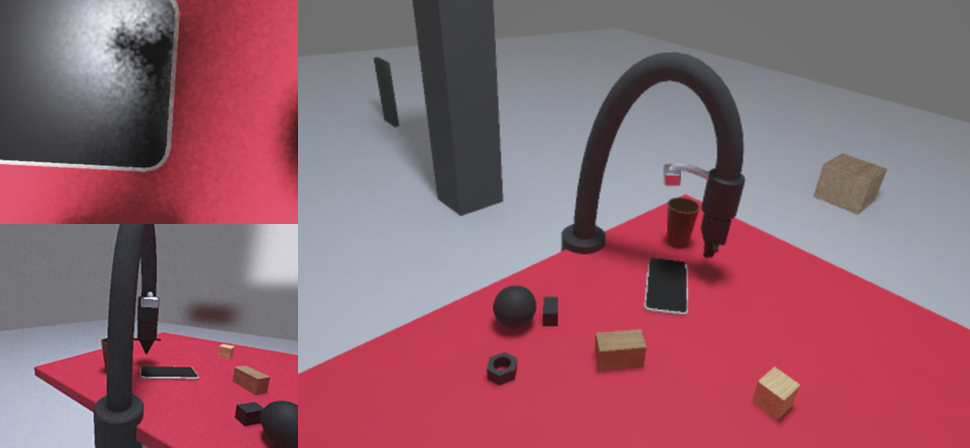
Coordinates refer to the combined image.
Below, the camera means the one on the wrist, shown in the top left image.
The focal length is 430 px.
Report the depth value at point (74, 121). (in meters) About 0.177 meters from the camera.
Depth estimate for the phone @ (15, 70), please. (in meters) 0.173 meters, roughly.
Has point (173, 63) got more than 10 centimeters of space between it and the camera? Yep
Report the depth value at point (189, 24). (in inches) Depth: 7.1 inches.
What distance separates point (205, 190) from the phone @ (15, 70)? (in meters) approx 0.095 meters
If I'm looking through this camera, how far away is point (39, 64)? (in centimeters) Somewhere near 17.3 centimeters.
